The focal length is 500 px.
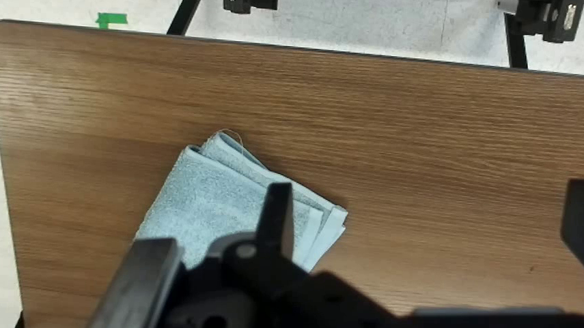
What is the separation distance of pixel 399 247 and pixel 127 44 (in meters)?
0.336

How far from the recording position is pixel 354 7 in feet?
3.558

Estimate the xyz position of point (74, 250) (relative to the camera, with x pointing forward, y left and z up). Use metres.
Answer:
(0.598, 0.242, -0.097)

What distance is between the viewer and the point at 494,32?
1039mm

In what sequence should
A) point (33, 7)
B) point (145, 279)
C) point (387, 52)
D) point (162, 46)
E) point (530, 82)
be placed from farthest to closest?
point (33, 7) → point (387, 52) → point (162, 46) → point (530, 82) → point (145, 279)

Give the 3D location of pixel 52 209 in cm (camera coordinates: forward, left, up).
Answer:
(58.1, 25.9, -4.9)

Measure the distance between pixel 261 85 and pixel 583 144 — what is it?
307mm

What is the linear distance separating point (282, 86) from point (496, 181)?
0.742 feet

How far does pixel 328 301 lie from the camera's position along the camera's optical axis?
9.1 centimetres

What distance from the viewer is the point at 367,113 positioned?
472 millimetres

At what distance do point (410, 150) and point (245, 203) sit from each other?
172mm

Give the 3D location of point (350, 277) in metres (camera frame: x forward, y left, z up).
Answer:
(0.541, -0.063, -0.122)

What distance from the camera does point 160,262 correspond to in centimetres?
11.0

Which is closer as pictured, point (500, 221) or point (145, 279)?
point (145, 279)

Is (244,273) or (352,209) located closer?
(244,273)

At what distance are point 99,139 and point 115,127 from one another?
2.3cm

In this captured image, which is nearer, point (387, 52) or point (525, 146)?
point (525, 146)

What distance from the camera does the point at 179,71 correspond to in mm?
493

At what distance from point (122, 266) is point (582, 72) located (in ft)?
3.816

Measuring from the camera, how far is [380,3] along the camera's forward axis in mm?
1068

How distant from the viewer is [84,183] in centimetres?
55.9

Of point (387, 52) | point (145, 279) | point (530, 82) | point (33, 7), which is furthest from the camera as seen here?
point (33, 7)

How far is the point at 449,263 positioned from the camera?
512 mm
